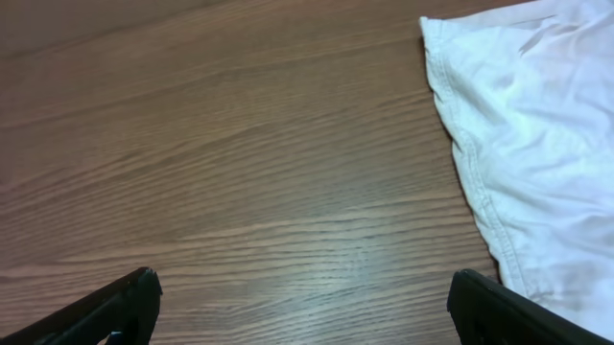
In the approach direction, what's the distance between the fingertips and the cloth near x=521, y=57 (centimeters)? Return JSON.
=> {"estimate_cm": 28.6}
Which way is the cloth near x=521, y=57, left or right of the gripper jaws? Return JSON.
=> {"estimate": "right"}
